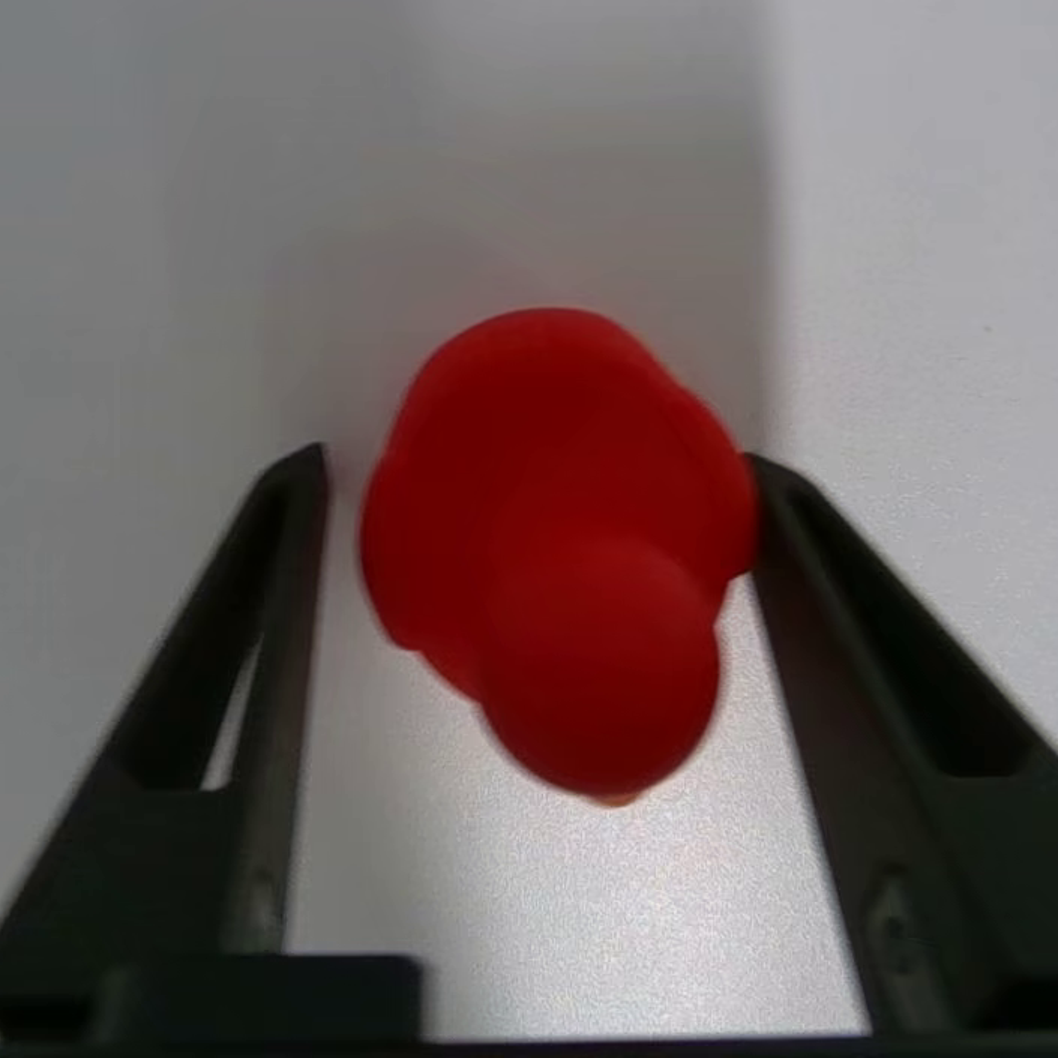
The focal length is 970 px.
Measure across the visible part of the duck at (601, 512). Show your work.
Actual span ≈ 4.3 cm
Opposite edges: (441, 677), (706, 405)
Span in pixels = √((706 - 441)² + (677 - 405)²) = 380 px
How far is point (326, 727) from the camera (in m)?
0.14
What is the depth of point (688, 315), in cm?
12.7
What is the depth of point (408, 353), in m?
0.13
